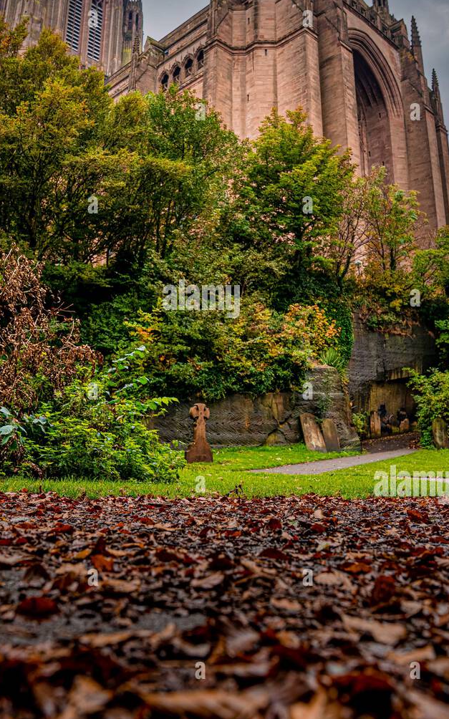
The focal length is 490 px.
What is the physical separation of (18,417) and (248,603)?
5.36m

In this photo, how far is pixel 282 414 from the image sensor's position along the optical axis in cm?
1411

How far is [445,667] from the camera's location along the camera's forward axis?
133cm

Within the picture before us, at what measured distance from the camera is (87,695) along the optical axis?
1136 mm

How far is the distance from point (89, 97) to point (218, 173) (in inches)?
205

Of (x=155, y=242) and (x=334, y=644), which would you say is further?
(x=155, y=242)

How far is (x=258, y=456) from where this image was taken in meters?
12.1

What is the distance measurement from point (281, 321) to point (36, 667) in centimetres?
1467

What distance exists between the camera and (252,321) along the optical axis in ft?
49.6

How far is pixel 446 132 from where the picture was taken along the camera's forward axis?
37.4 meters

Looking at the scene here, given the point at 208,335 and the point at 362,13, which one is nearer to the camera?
the point at 208,335

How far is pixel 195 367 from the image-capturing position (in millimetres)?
13446

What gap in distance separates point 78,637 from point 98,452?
5.23m

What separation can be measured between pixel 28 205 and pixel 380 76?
100 feet

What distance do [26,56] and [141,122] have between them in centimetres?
413

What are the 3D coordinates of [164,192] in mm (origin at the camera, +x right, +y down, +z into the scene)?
(-1995, -5548, 16012)

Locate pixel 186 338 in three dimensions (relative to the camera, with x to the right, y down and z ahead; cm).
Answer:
(-107, -60, 1377)

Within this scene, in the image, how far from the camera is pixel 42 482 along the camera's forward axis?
5612mm

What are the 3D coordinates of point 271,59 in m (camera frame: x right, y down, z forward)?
(2.64, -17.06, 27.29)

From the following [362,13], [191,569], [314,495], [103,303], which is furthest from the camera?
[362,13]

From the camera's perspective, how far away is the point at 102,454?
6498mm

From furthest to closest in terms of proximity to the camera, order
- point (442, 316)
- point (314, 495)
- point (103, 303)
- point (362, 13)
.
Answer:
point (362, 13) > point (442, 316) > point (103, 303) > point (314, 495)

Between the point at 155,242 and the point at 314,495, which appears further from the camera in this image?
the point at 155,242
